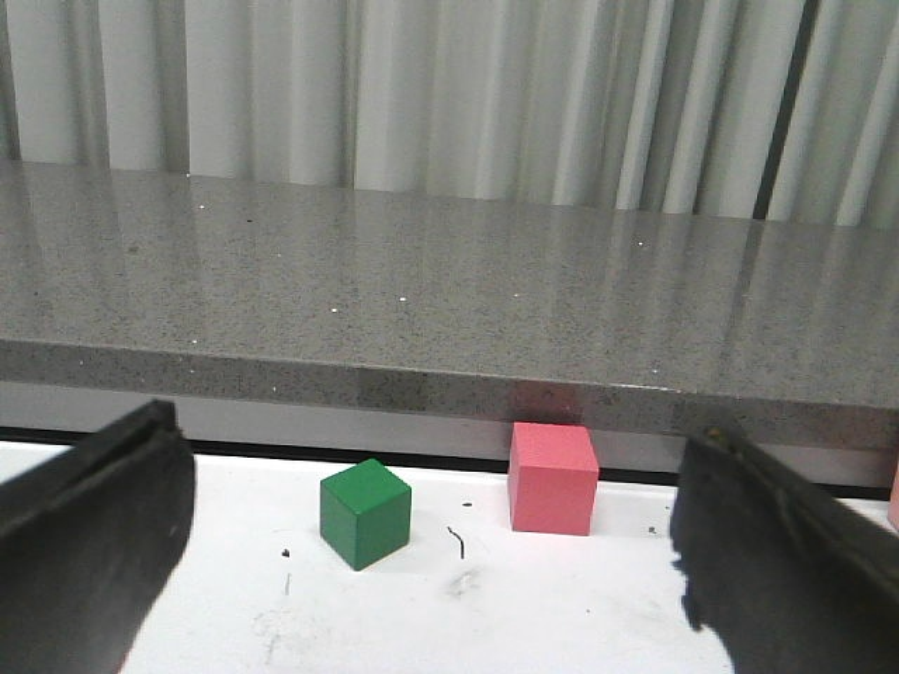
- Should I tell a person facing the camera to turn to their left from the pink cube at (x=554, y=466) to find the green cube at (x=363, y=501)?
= no
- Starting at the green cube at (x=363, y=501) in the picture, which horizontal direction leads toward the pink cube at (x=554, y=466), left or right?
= right
